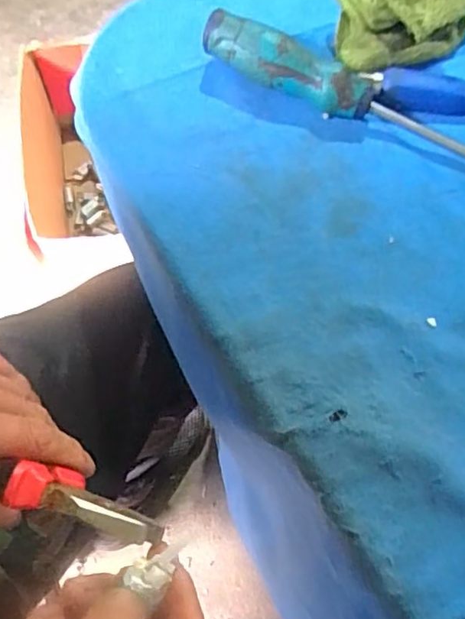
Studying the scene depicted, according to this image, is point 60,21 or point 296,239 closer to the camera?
point 296,239

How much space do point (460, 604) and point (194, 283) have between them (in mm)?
221

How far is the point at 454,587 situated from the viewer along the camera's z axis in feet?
0.877

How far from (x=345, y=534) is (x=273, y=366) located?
0.319 ft

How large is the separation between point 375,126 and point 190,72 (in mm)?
124

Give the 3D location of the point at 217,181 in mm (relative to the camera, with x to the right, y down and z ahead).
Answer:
(-8, -75, 383)

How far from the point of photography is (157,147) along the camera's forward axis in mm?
392

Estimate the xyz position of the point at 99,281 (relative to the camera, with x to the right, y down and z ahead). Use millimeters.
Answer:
(-115, -21, 539)

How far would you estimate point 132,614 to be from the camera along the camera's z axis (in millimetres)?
233

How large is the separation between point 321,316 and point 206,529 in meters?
0.652

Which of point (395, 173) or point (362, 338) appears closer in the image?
point (362, 338)

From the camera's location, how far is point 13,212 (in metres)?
1.197

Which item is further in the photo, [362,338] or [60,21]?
[60,21]

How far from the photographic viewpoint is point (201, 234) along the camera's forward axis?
0.364 meters

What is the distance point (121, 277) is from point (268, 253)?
20.3cm

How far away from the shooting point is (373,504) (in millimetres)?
288

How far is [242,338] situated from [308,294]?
1.86 inches

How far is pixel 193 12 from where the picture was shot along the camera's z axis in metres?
0.443

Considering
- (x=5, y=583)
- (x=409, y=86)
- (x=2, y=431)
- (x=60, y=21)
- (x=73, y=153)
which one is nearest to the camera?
(x=2, y=431)

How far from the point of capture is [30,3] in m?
1.411

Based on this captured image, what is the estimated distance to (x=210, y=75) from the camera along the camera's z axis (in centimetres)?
41.3

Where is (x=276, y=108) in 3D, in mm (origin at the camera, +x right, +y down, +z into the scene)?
(29, -123, 404)

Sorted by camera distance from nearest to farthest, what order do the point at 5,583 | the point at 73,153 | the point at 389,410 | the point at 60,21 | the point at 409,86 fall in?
the point at 389,410 < the point at 5,583 < the point at 409,86 < the point at 73,153 < the point at 60,21
